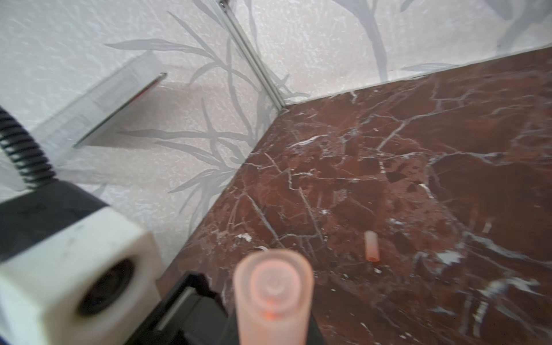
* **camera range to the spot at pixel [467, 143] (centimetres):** 29.0
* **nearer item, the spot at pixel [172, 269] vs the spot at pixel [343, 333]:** spot at pixel [343, 333]
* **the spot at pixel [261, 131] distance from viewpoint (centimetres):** 77.6
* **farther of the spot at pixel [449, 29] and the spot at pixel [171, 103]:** spot at pixel [171, 103]
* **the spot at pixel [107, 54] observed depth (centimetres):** 47.5
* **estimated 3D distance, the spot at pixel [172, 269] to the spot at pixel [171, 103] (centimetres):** 44.3
